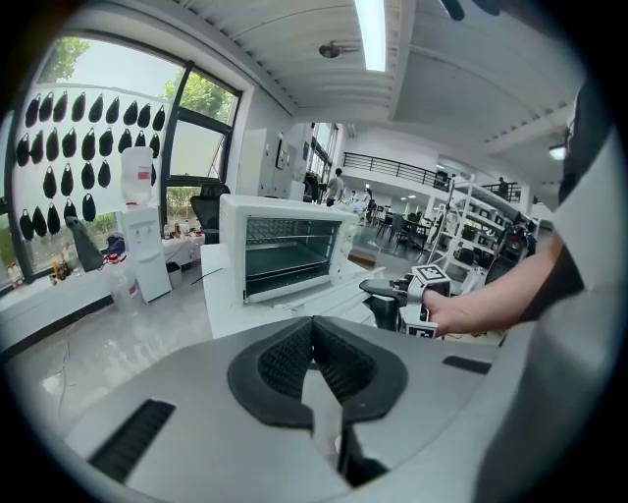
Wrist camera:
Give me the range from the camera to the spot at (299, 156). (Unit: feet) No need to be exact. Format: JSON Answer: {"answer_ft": 11}
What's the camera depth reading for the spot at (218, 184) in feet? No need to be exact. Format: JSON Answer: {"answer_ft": 4}
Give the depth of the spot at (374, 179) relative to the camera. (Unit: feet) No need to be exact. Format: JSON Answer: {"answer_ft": 15}
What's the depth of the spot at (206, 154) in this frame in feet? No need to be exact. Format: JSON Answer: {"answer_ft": 5}
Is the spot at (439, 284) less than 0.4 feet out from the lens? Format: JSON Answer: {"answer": false}
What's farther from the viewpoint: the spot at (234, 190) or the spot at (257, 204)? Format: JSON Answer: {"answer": "spot at (234, 190)"}
